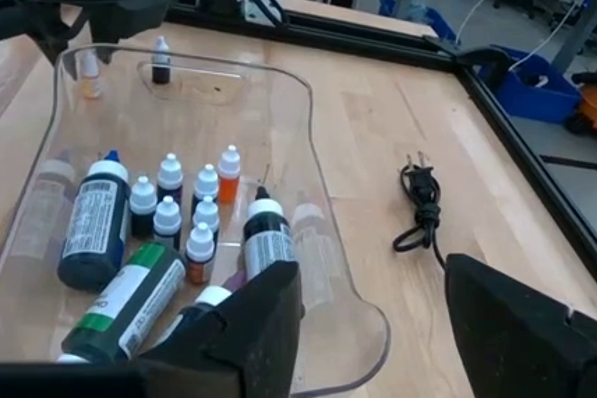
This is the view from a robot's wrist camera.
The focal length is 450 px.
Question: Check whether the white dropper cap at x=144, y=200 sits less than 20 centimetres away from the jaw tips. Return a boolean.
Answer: False

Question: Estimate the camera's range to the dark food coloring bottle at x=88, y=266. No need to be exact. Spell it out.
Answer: Twenty-six centimetres

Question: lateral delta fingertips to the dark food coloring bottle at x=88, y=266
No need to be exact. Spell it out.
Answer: Left fifteen centimetres

